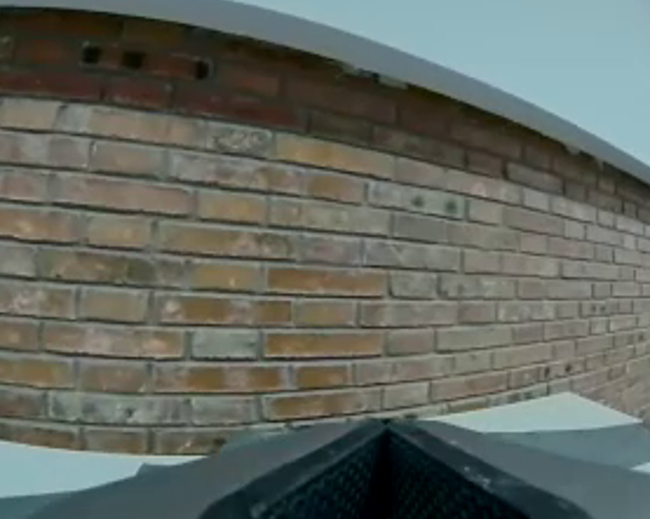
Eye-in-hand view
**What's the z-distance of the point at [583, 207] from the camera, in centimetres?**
Roughly 87.8 centimetres

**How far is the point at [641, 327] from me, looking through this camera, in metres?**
Roughly 1.026 metres

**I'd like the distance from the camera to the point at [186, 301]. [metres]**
Roughly 0.581 metres

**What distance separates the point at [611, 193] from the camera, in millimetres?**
Roughly 931 millimetres

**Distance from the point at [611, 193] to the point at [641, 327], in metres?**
Roughly 0.567 metres

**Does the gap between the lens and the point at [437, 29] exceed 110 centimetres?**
Nope

